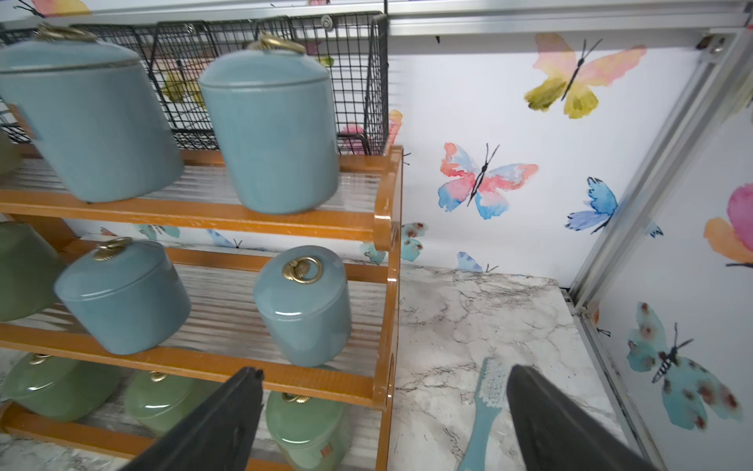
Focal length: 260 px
In the image, to point at the green canister located at [307, 422], up or down for the end effector? Down
Left or right of the claw is the blue brush located at [492, 378]? Right
How far is the fingertip position from the pale blue tea canister located at [302, 296]? 12cm
How far ahead of the fingertips is the blue brush located at [492, 378], measured along the gripper's pointing direction? 18cm
